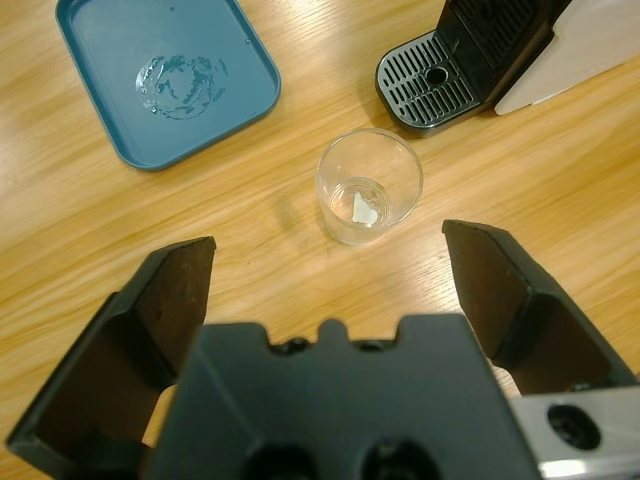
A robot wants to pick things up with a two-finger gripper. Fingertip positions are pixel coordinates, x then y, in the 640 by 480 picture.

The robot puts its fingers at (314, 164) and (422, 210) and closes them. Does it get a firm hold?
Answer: Yes

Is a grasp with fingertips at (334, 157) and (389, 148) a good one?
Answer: No

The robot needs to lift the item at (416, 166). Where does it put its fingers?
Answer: [[311, 168], [423, 209]]

